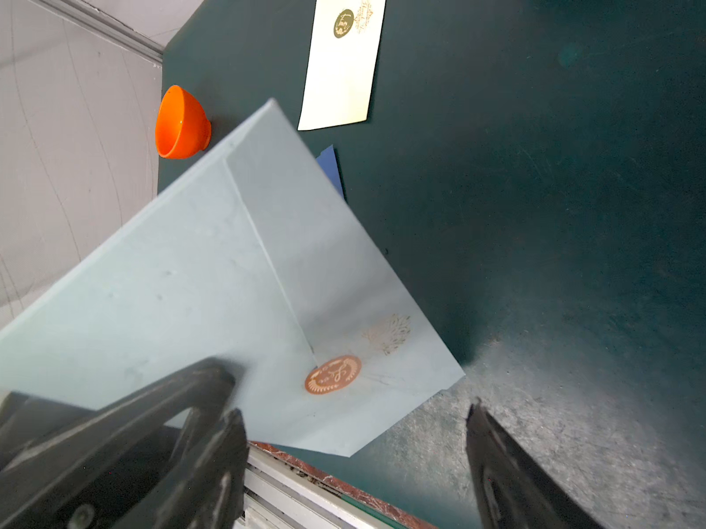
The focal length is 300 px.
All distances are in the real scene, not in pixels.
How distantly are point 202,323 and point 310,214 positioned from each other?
5.2cm

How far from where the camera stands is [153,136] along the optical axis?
66.9cm

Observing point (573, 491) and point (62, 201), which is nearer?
point (573, 491)

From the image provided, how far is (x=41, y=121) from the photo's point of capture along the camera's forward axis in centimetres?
53.6

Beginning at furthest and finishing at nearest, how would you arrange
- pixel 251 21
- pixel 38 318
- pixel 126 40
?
pixel 126 40 → pixel 251 21 → pixel 38 318

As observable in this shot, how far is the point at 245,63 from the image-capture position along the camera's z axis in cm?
45.7

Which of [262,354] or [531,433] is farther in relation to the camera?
[531,433]

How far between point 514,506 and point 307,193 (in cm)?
9.6

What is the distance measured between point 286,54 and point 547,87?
0.328 metres

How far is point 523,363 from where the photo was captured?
0.707 feet

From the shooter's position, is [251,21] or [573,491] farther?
[251,21]

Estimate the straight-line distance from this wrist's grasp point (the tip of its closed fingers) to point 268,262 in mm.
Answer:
57

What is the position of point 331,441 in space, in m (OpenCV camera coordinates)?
(-0.015, 0.113, 0.206)

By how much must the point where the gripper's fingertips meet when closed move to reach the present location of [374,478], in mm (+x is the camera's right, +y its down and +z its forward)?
(21, 140, 189)

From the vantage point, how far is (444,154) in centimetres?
25.8

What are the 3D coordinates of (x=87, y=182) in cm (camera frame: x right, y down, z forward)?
(-53.3, -15.4, 58.4)

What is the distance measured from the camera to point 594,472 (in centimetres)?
19.0

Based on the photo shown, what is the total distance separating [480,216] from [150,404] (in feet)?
0.768

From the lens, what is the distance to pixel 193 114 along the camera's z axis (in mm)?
471

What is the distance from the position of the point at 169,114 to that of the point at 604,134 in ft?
1.970

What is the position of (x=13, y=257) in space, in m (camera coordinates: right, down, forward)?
(-0.596, -0.011, 0.513)

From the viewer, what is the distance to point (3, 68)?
1.640 feet

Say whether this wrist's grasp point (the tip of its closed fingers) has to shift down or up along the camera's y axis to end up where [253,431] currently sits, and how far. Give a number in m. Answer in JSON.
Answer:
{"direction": "down", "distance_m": 0.034}

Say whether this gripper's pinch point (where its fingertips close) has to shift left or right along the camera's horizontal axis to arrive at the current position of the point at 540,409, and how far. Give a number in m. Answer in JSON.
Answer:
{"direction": "right", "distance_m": 0.130}

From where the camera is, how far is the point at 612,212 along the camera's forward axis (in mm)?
190

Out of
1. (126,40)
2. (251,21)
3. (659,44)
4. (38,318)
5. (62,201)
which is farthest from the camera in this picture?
(126,40)

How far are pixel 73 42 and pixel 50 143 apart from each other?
0.644 ft
